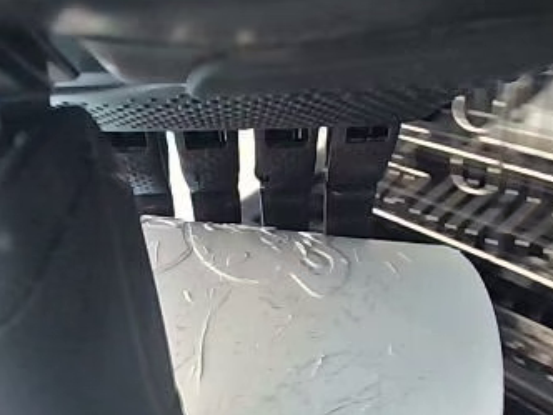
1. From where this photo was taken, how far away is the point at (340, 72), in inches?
Approximately 2.6in
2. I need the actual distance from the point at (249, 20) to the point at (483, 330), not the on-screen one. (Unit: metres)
Approximately 0.085m
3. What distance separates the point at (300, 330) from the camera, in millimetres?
Approximately 103mm
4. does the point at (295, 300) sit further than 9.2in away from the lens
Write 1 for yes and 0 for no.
0
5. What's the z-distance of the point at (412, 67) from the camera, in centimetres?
Approximately 6.7cm
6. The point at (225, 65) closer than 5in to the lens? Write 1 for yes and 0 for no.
1
